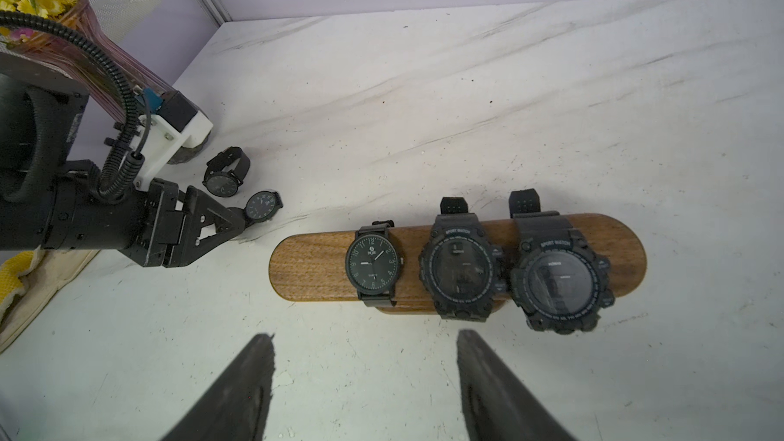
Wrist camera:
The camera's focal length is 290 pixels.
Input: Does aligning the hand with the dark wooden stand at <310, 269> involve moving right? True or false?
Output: False
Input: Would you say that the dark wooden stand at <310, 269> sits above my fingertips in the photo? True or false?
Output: True
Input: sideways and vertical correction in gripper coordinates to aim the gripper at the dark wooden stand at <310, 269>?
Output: Left 1.6 inches, down 2.8 inches
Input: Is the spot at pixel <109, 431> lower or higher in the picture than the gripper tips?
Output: Lower
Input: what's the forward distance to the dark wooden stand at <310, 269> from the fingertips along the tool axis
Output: 4.5 inches
